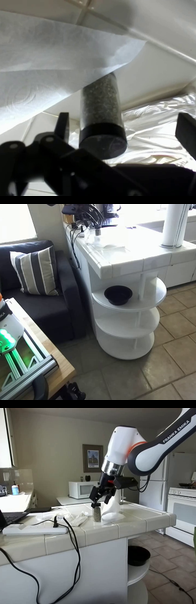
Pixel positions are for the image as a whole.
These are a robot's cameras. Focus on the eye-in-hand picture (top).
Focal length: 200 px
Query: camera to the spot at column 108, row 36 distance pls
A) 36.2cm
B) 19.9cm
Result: B) 19.9cm
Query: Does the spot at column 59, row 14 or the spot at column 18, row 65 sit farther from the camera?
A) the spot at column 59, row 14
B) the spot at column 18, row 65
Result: B) the spot at column 18, row 65
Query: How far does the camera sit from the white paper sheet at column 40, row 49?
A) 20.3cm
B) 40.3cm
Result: A) 20.3cm
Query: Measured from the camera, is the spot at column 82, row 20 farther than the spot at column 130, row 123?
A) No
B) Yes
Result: A) No
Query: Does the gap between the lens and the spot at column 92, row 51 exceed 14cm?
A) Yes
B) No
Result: A) Yes
